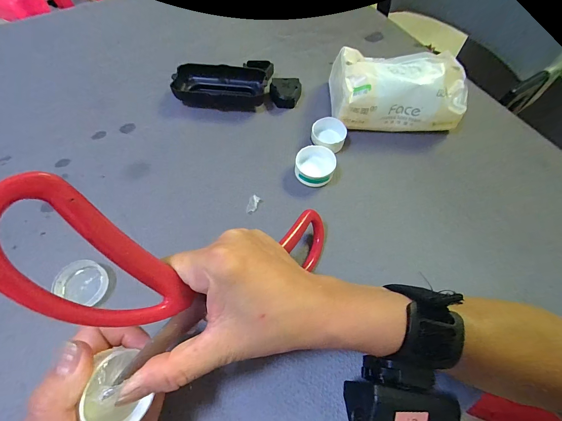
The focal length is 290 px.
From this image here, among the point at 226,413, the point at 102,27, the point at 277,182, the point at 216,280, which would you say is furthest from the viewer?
the point at 102,27

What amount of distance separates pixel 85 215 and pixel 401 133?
330 millimetres

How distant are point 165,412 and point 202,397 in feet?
0.089

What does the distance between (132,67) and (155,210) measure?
0.789ft

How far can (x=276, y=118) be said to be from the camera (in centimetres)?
35.1

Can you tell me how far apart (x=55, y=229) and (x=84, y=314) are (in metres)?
0.194

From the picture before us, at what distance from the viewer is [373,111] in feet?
1.023

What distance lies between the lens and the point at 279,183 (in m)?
0.305

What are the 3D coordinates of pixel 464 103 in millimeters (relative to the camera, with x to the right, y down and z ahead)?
(202, -118, 316)

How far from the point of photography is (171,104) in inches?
14.03

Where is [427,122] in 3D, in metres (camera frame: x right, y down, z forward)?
(0.166, -0.100, 0.325)

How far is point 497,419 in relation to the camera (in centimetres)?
39.7

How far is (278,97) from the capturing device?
353mm

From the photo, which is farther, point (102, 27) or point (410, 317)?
point (102, 27)

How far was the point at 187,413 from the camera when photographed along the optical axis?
209 millimetres

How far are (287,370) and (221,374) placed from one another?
0.168 ft

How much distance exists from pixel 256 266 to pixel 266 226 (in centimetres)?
12.4

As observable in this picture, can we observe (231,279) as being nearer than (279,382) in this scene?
Yes

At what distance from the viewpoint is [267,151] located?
32.7 centimetres

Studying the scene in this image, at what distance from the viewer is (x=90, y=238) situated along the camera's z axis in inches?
5.16

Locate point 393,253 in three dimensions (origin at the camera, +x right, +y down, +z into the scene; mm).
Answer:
(109, 41, 276)

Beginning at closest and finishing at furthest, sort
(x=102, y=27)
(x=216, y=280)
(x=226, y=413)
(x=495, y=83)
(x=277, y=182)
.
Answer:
(x=216, y=280) < (x=226, y=413) < (x=277, y=182) < (x=102, y=27) < (x=495, y=83)

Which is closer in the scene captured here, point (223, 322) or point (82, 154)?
point (223, 322)
